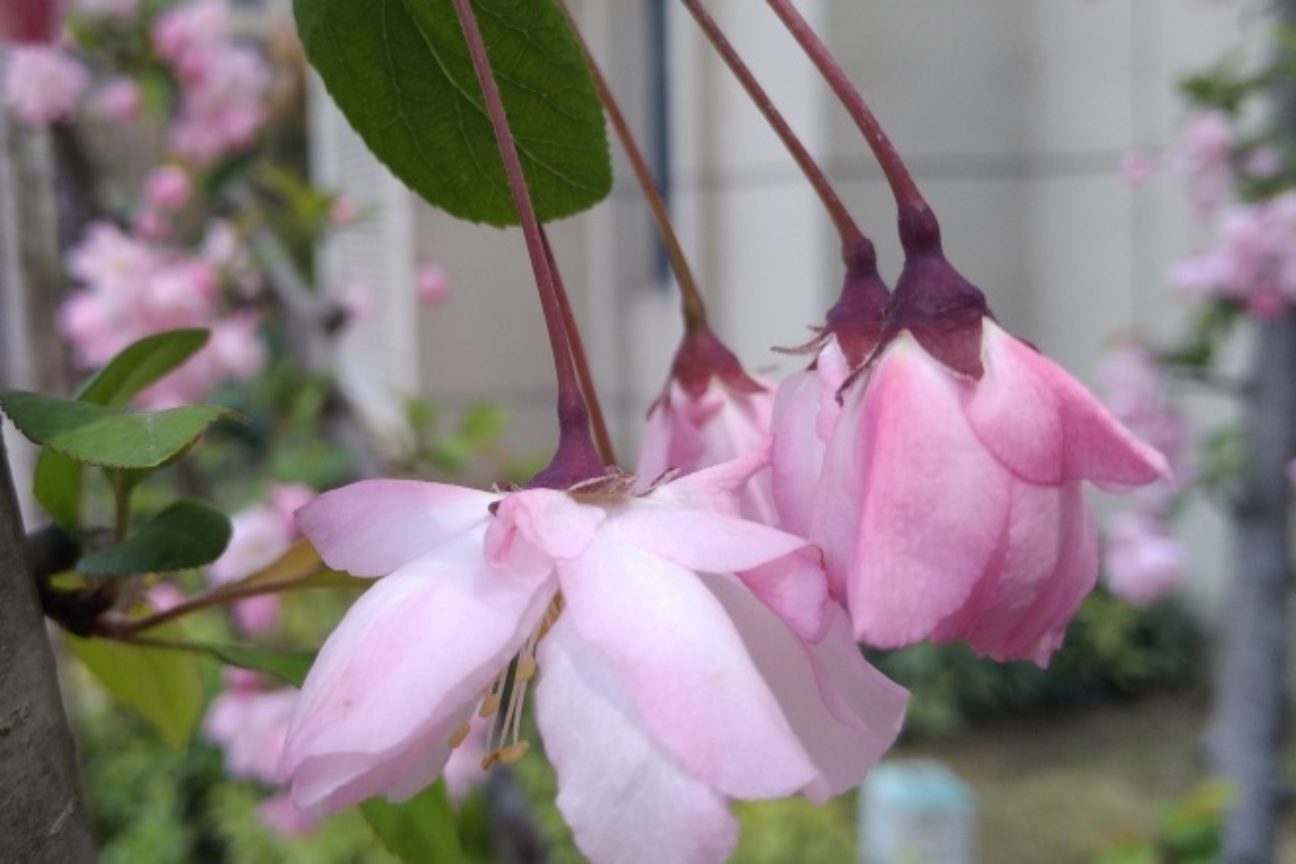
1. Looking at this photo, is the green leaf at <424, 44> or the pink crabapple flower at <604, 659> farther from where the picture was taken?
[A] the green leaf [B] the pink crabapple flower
A
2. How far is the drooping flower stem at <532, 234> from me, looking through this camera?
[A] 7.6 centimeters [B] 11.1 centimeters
B
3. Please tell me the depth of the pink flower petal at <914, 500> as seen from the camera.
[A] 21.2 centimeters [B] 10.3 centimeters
B
